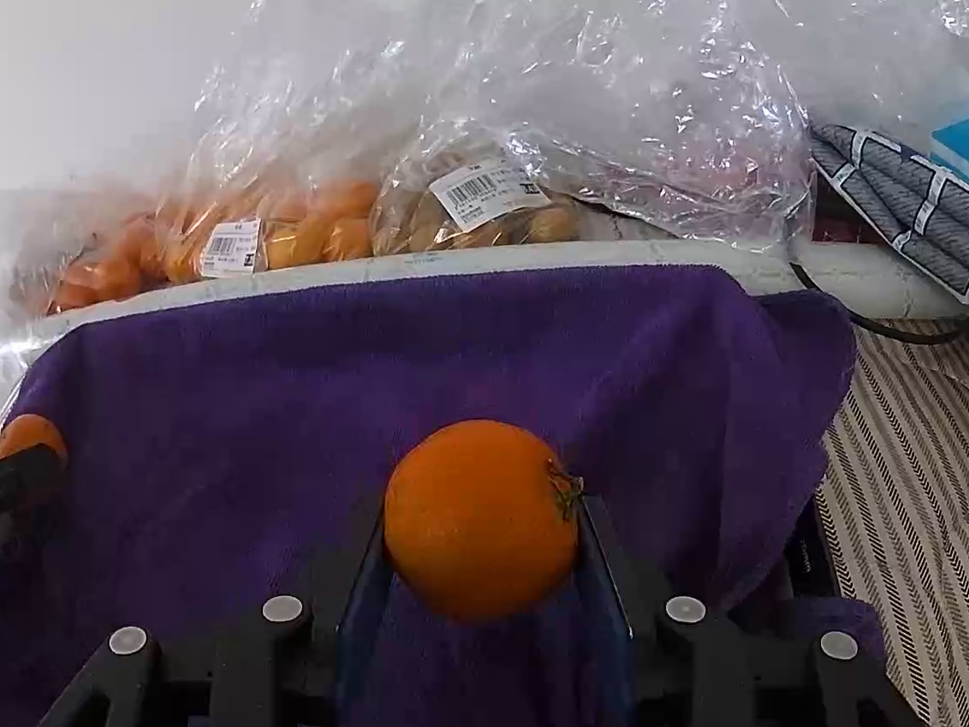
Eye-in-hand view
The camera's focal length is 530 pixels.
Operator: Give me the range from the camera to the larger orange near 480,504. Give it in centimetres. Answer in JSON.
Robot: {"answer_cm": 9.6}
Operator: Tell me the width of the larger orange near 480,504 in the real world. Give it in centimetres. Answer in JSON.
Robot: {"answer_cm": 4.0}
